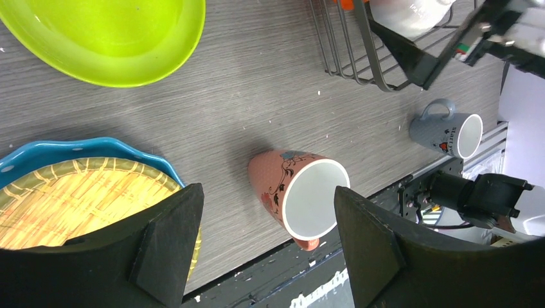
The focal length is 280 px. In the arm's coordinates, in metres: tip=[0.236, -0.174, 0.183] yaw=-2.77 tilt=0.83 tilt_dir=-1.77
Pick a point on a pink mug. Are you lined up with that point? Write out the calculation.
Pink mug: at (295, 178)
Where the gripper would land if lowered straight down: (187, 144)
Offset right in the image ≈ 0.067 m
Offset up in the image ≈ -0.021 m
Image right, in the arm's axes = (cos(yaw), sin(yaw)) = (cos(-2.77), sin(-2.77)) = (-0.932, -0.363)
Image up, in the arm's axes = (-sin(yaw), cos(yaw)) = (0.363, -0.932)
Move = offset right × image right + offset up × image up = 0.067 × (-0.932, -0.363) + (-0.021) × (0.363, -0.932) = (-0.070, -0.005) m
New position = tip + move = (0.236, -0.174) + (-0.070, -0.005) = (0.166, -0.179) m
Distance to move = √((-0.070)² + (-0.005)²) = 0.070 m
Lined up (within 0.02 m)? 0.070 ≥ 0.02, so no
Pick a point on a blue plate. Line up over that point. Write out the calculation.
Blue plate: at (38, 154)
Where the gripper would land if lowered straight down: (187, 144)
Offset right in the image ≈ -0.119 m
Offset up in the image ≈ 0.007 m (measured in the arm's xy plane; from this camera angle, the point appears below the landing spot)
Image right, in the arm's axes = (cos(yaw), sin(yaw)) = (cos(-2.77), sin(-2.77)) = (-0.932, -0.363)
Image up, in the arm's axes = (-sin(yaw), cos(yaw)) = (0.363, -0.932)
Move = offset right × image right + offset up × image up = -0.119 × (-0.932, -0.363) + 0.007 × (0.363, -0.932) = (0.113, 0.037) m
New position = tip + move = (0.236, -0.174) + (0.113, 0.037) = (0.349, -0.137) m
Distance to move = √(0.113² + 0.037²) = 0.119 m
Already lined up (within 0.02 m)? 0.119 ≥ 0.02, so no
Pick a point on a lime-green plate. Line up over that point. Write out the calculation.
Lime-green plate: at (118, 43)
Where the gripper would land if lowered straight down: (187, 144)
Offset right in the image ≈ -0.055 m
Offset up in the image ≈ 0.095 m
Image right, in the arm's axes = (cos(yaw), sin(yaw)) = (cos(-2.77), sin(-2.77)) = (-0.932, -0.363)
Image up, in the arm's axes = (-sin(yaw), cos(yaw)) = (0.363, -0.932)
Move = offset right × image right + offset up × image up = -0.055 × (-0.932, -0.363) + 0.095 × (0.363, -0.932) = (0.086, -0.069) m
New position = tip + move = (0.236, -0.174) + (0.086, -0.069) = (0.322, -0.243) m
Distance to move = √(0.086² + (-0.069)²) = 0.110 m
Already lined up (within 0.02 m)? 0.110 ≥ 0.02, so no
